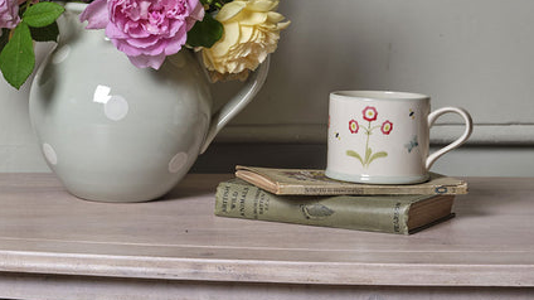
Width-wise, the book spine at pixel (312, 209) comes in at two centimetres.
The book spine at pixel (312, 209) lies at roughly one hundred twenty-five centimetres from the camera.
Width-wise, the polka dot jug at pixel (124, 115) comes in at sixteen centimetres.
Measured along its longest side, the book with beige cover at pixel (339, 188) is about eighteen centimetres.
